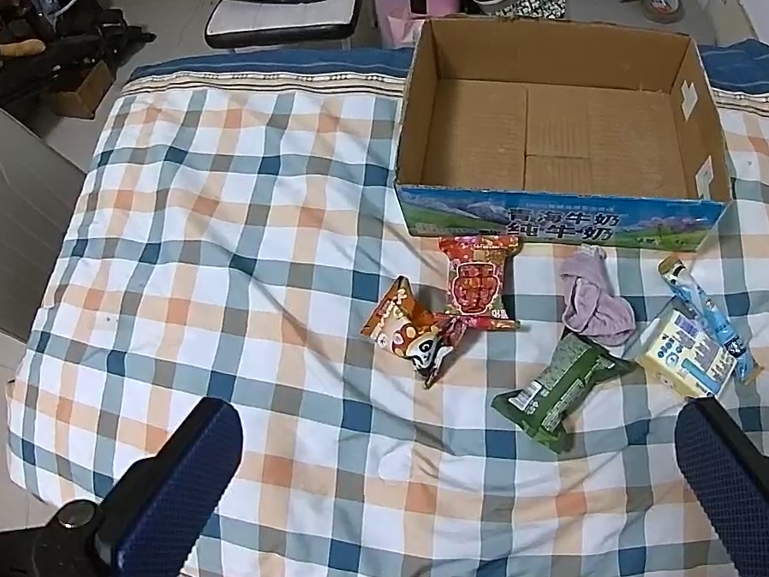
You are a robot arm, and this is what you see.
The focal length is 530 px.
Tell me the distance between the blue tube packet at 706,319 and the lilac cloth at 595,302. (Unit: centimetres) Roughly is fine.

14 cm

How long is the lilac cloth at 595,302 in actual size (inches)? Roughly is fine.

4 in

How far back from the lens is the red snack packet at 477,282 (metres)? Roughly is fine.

0.54 m

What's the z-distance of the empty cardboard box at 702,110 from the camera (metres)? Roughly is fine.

0.55 m

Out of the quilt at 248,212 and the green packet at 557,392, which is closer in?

the green packet

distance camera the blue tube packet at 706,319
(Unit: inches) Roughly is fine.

21 in

